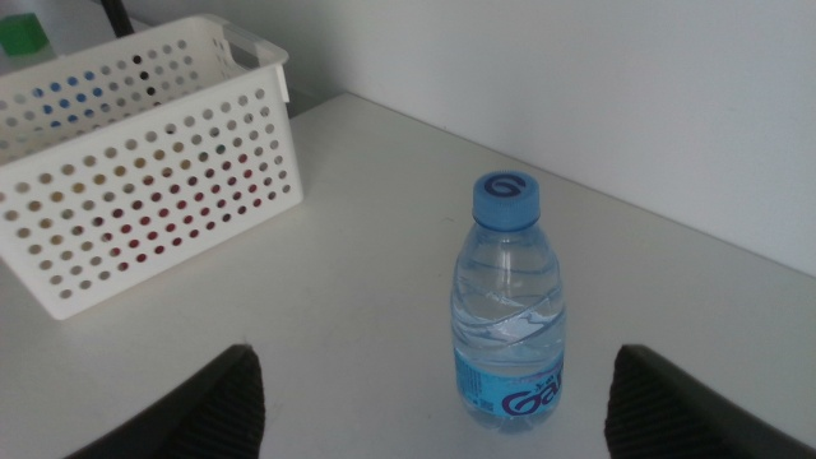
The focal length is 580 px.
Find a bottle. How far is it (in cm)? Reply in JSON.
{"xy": [508, 313], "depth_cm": 28.8}
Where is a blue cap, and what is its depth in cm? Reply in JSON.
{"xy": [505, 189], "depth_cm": 28.0}
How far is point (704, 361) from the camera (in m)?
0.386
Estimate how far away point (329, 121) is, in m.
0.731
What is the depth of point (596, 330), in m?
0.416
